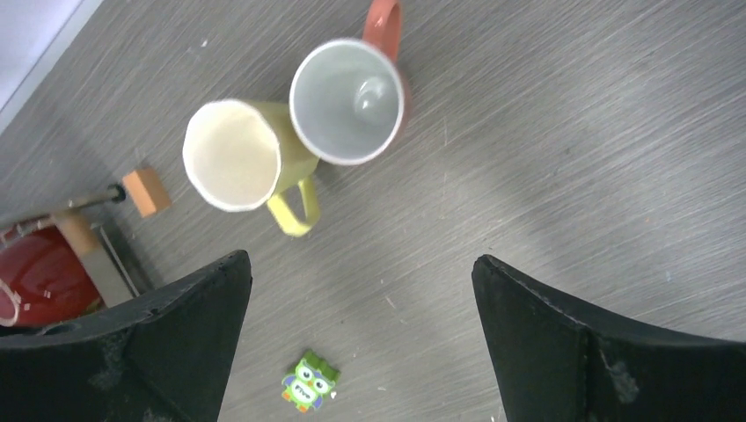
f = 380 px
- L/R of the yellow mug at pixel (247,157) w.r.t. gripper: left
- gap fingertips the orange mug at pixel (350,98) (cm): 23.3
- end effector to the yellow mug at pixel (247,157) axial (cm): 16.0
